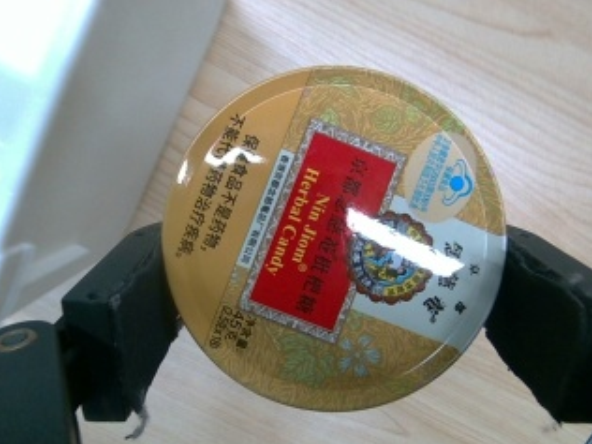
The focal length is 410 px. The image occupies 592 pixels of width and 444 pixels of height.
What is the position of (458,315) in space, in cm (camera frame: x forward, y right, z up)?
(7.2, 2.8, -1.7)

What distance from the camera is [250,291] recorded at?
7.1cm

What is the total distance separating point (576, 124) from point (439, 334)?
7.80 inches

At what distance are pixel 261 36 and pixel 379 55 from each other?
0.06 meters

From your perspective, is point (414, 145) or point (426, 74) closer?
point (414, 145)

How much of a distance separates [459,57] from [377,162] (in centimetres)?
16.9

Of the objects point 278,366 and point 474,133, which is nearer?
point 278,366

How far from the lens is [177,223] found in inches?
2.82

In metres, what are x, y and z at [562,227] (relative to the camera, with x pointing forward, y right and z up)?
(0.220, 0.144, -0.003)

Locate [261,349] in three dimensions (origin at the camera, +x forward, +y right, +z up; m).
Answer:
(0.071, -0.006, -0.022)

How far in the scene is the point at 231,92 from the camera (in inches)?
8.07

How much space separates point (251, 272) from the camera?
2.79 inches

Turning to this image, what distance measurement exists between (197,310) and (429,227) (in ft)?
0.14

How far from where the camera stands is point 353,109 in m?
0.07

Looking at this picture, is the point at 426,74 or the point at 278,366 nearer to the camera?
the point at 278,366

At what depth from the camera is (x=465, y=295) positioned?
72 mm

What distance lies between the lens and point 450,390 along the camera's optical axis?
9.14 inches

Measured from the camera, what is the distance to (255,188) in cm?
7.0

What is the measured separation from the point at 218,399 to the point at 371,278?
19.2 centimetres

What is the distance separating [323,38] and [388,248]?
163 mm

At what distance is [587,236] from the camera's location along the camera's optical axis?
0.22m
